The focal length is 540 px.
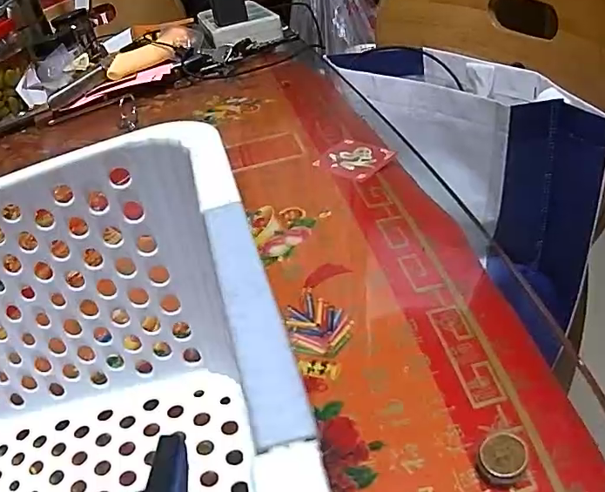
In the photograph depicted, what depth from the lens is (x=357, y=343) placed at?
0.257 m

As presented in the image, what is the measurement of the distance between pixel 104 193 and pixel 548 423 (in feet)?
0.676

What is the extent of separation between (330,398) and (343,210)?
0.146 meters

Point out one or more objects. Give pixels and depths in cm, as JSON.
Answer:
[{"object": "wooden chair", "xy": [524, 20], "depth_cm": 58.6}, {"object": "coin", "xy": [502, 461], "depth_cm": 19.2}]

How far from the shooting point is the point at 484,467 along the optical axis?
0.191 metres

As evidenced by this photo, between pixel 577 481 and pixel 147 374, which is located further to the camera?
pixel 147 374

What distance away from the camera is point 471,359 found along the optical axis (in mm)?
241

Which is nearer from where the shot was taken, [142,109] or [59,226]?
[59,226]

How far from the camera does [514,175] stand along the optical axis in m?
0.495

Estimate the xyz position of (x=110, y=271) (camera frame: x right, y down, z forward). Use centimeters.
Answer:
(-7.7, 0.9, 20.6)

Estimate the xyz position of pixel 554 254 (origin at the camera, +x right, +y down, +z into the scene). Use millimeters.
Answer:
(276, 3, 539)

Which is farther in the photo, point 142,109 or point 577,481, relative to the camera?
point 142,109

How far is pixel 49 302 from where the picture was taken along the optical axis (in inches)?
8.07

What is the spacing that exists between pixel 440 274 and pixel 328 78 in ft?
1.074

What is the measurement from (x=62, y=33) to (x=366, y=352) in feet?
2.136

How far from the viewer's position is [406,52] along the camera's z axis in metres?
0.645

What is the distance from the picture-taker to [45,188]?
18.4 cm

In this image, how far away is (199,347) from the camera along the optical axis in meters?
0.230
